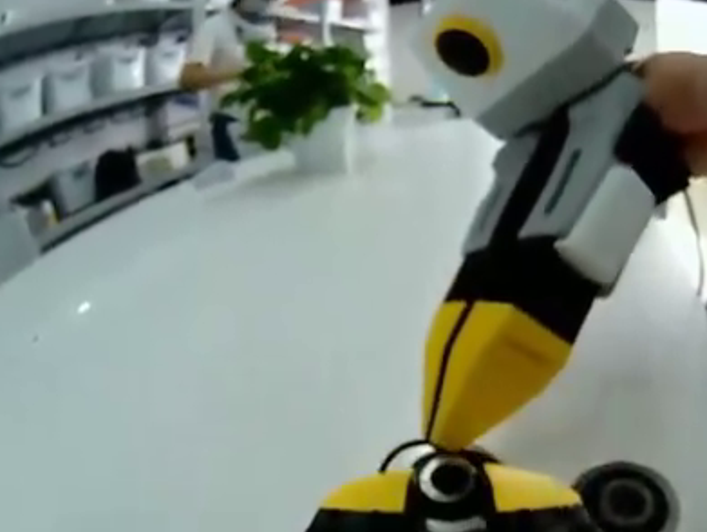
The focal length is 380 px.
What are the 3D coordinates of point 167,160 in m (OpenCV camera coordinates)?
(-1.247, -0.687, 2.248)

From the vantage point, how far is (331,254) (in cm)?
36.4

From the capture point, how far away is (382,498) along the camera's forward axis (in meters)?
0.083

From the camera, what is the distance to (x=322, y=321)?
25.8cm

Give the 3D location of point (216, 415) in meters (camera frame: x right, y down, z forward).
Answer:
(-0.078, 0.078, 0.189)

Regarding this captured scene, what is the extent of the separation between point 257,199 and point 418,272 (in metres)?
0.426

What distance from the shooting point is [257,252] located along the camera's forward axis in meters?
0.404

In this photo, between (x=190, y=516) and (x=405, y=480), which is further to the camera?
(x=190, y=516)

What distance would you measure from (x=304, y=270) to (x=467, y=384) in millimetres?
255

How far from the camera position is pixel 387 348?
0.218 metres

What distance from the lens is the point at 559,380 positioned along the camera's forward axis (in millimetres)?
165

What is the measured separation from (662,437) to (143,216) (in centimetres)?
92.2

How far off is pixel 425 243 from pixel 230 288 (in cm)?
18.3

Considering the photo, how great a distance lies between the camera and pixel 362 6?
140.13 inches

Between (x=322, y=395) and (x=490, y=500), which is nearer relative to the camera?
(x=490, y=500)

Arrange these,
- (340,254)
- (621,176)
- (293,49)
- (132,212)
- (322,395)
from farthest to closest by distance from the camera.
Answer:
1. (132,212)
2. (293,49)
3. (340,254)
4. (322,395)
5. (621,176)

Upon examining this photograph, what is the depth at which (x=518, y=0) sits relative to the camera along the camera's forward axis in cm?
9.5
